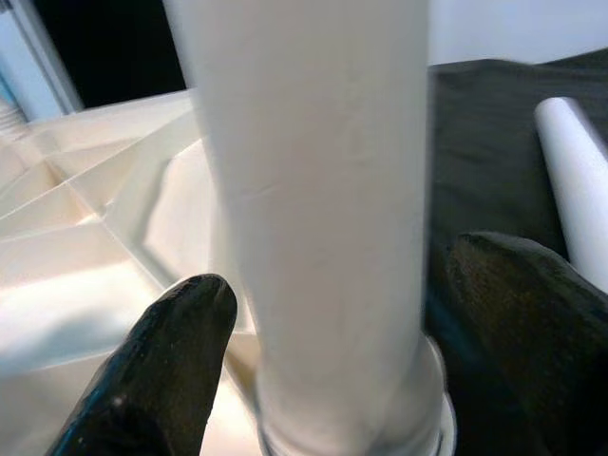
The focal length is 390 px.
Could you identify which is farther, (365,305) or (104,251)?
(104,251)

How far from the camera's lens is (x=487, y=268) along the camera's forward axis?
84 millimetres

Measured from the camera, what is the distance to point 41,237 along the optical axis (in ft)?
0.78

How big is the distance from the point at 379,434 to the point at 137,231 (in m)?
0.21

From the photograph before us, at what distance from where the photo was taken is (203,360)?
77 millimetres

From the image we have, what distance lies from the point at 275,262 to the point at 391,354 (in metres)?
0.04

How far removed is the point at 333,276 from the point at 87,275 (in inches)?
7.75

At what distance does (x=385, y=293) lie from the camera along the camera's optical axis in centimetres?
8.0

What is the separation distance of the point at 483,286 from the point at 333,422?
0.05m

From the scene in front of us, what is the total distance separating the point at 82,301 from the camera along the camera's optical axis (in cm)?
20.7

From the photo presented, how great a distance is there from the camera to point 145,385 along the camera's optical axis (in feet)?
0.21

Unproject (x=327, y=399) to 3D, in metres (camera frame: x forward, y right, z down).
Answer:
(0.092, 0.006, 0.042)

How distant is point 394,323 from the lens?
0.276 feet

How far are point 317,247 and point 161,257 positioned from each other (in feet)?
0.57

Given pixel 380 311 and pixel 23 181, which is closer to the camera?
pixel 380 311

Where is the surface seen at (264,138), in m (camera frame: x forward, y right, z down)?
(0.067, -0.007, -0.015)

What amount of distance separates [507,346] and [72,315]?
20.4cm

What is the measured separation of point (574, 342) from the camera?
6.1cm

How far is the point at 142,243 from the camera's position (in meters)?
0.24

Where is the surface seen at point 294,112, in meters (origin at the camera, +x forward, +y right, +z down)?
(0.063, -0.001, -0.018)

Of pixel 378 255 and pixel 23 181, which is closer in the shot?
pixel 378 255
